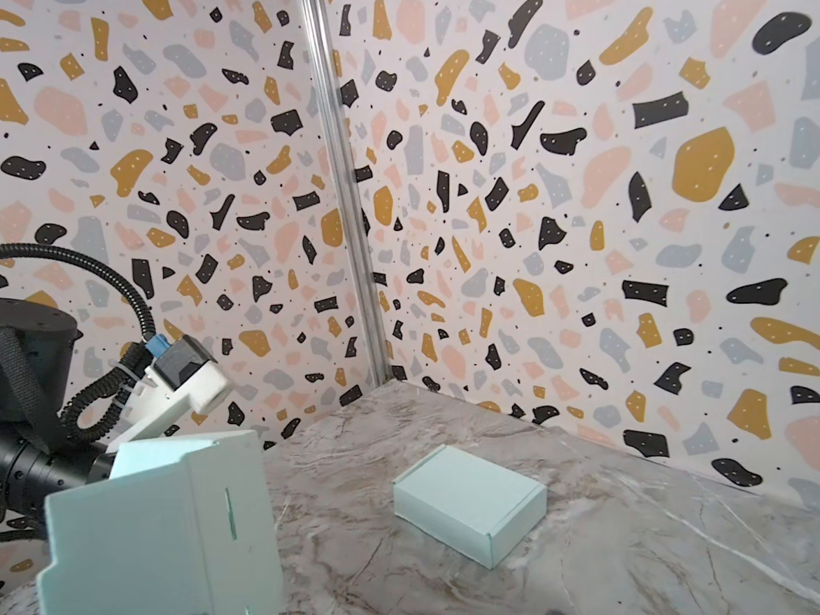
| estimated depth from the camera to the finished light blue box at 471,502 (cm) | 53 |
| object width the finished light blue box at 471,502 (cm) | 11 |
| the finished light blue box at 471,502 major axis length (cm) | 16 |
